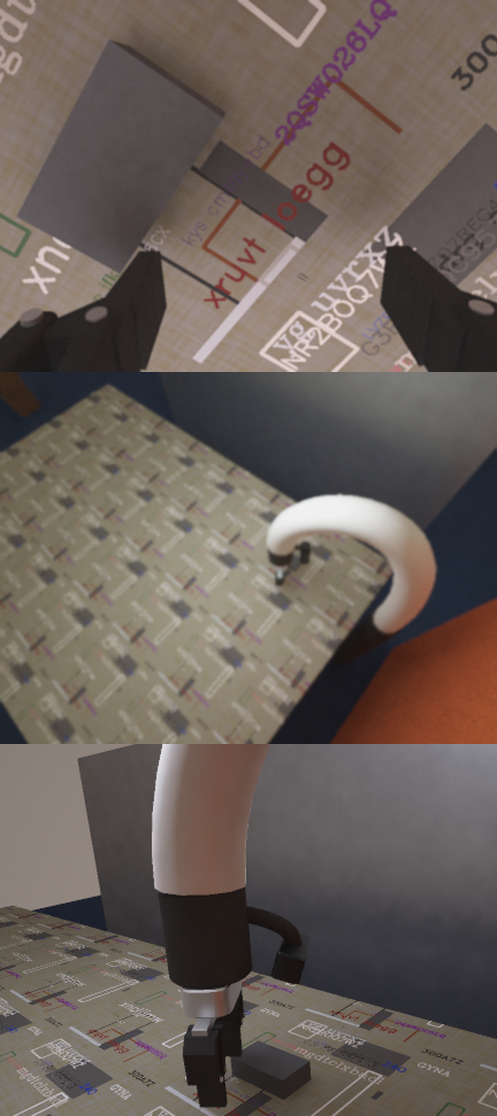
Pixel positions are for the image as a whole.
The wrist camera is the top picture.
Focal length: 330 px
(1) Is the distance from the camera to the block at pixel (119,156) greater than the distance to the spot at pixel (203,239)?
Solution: No.
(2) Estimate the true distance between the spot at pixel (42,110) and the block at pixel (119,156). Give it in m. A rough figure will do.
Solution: 0.04 m.
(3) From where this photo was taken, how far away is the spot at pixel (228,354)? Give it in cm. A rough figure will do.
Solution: 16 cm.
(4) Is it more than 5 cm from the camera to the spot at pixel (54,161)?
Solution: Yes.
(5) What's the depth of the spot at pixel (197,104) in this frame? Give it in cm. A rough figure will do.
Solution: 11 cm.
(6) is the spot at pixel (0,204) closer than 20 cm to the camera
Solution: Yes.
